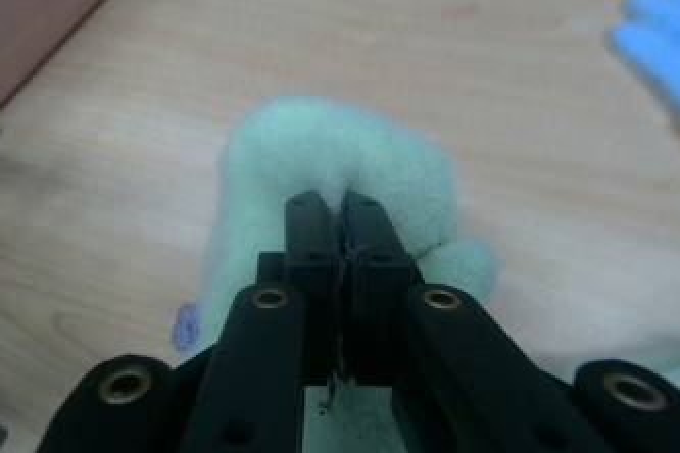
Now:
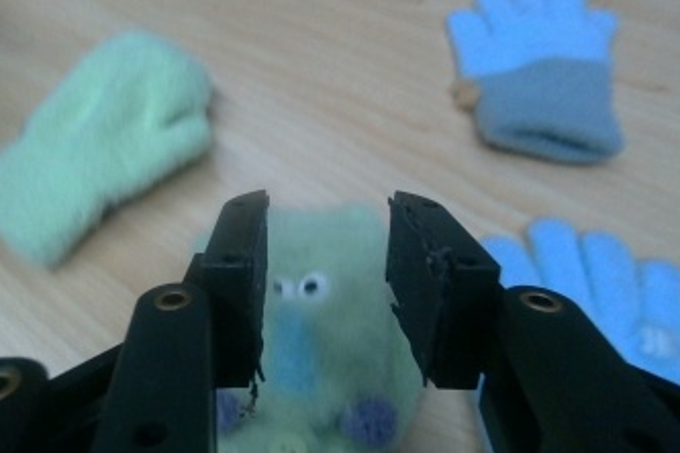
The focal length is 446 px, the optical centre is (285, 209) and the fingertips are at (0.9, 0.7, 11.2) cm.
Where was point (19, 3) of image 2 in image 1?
[88, 134]
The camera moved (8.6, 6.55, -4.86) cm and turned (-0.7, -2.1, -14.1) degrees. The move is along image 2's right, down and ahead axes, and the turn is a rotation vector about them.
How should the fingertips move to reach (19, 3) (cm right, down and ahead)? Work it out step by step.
Same point in image 1: (88, 134)
Lens distortion: small
Corrected for the turn = (88, 134) rotated by (0.7, 2.1, 14.1) degrees = (131, 86)
Parallax in x = 131 - 19 = 112 px
Pixels from centre = 131 - 285 = -154 px
Depth = (focal length · move right - pixels from centre · move ahead) / parallax = (446 · 8.6 - (-154) · (-4.86)) / 112 = (3835.6 - 748.44) / 112 = 3087.16 / 112 = 27.6 cm
Right of the camera ≈ -16.7 cm
Down from the camera ≈ -13.0 cm
From the fingertips = (right, down, depth) - fingertips = (-16.7, -13.0, 27.6) - (0.9, 0.7, 11.2) = (-17.6, -13.7, 16.4) cm
If I closed now, would that point be between the fingertips? no
